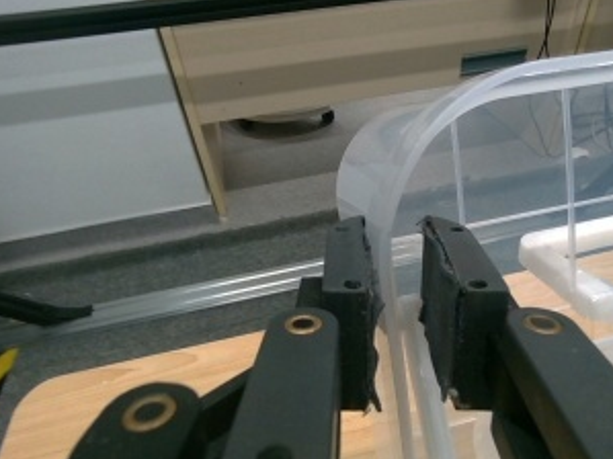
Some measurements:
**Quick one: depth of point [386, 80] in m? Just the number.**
1.25

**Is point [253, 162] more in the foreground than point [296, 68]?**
No

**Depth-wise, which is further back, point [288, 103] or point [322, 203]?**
point [322, 203]

